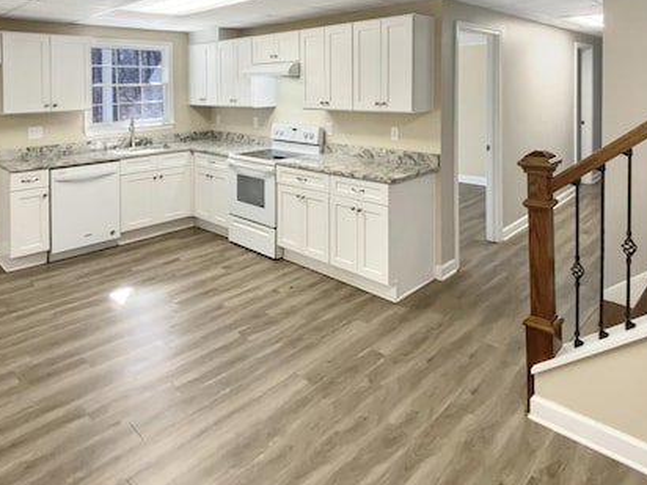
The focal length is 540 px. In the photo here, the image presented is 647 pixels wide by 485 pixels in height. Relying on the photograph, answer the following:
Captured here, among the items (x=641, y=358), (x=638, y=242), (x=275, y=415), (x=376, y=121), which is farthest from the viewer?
(x=376, y=121)

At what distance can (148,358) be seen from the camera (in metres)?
3.49

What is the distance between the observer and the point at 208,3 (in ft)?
15.9

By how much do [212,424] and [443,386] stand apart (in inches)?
50.4

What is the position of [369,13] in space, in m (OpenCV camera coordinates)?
(0.42, -2.08, 4.89)

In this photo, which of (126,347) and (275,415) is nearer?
(275,415)

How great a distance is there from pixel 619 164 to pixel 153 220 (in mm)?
4669

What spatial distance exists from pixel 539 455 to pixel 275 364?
1586 millimetres

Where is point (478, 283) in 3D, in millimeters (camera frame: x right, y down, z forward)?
(1335, 351, 4657)

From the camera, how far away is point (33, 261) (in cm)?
534

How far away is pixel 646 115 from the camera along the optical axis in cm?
322

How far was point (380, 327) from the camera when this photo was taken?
153 inches

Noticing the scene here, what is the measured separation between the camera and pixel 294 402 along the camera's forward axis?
9.76ft

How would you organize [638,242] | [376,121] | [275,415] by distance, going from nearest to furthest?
[275,415], [638,242], [376,121]

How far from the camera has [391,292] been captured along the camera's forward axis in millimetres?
4363

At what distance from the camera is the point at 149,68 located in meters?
6.70

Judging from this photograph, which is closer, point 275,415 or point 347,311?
point 275,415

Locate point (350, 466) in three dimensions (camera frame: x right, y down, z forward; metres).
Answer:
(0.13, 1.01, 2.46)

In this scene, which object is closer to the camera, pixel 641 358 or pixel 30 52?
pixel 641 358

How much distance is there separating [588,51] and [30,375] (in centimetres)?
782

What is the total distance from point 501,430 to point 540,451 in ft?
0.70

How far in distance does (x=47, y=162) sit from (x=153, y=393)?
11.0ft

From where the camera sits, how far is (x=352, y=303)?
4.33 m
